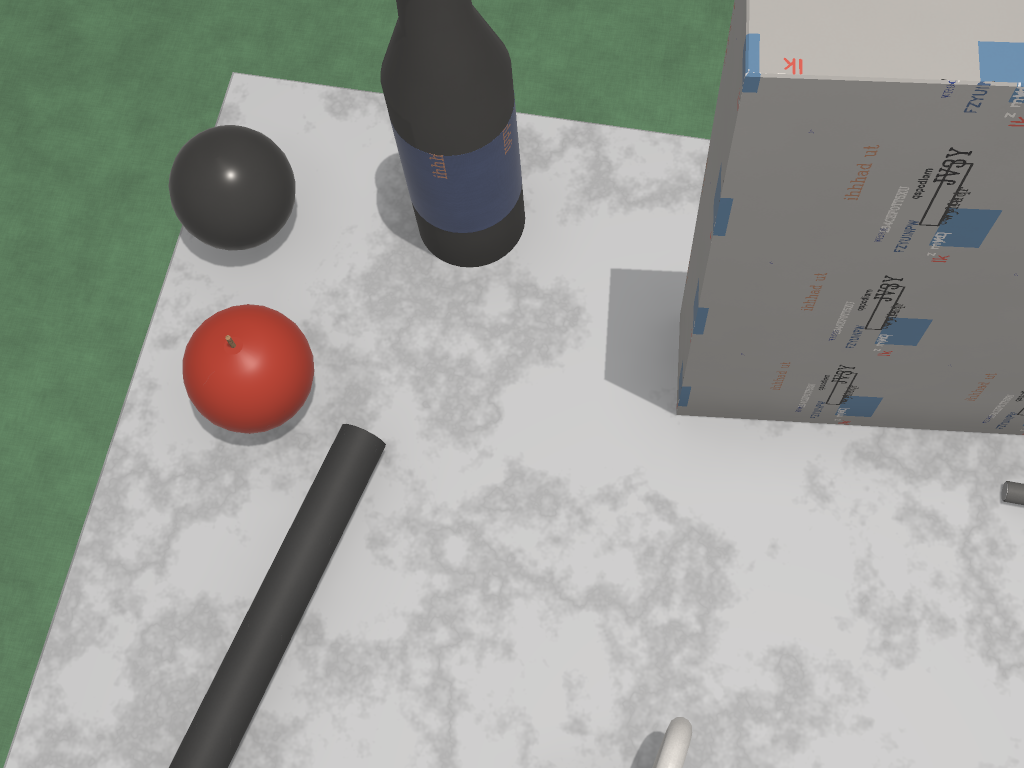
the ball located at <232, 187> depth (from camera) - 64 cm
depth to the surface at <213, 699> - 58 cm
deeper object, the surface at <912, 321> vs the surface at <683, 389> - the surface at <683, 389>
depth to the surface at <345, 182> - 71 cm
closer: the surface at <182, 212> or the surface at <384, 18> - the surface at <182, 212>
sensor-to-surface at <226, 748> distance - 58 cm
